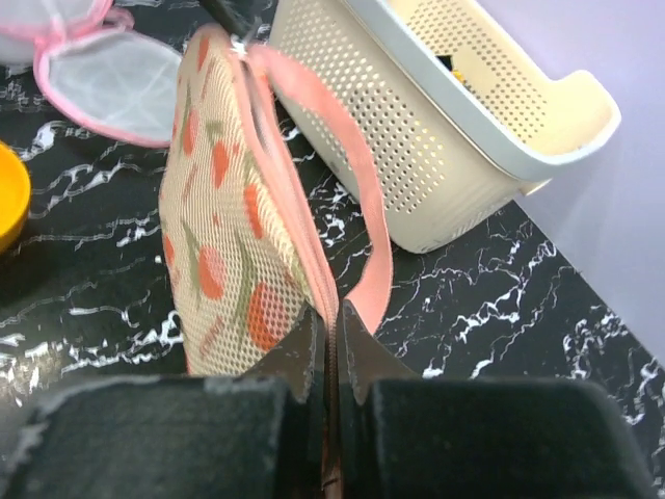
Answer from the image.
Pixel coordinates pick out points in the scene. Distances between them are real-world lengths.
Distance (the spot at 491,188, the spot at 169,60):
37.8 centimeters
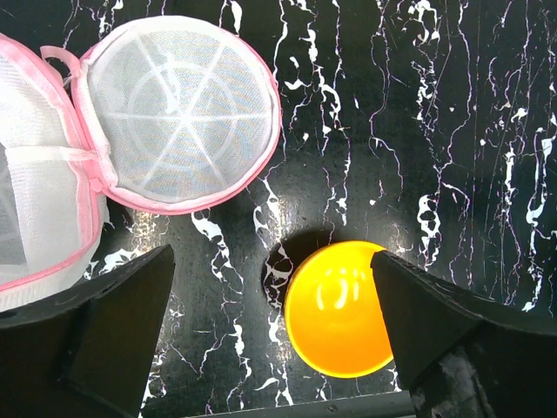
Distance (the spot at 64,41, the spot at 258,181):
19.4 centimeters
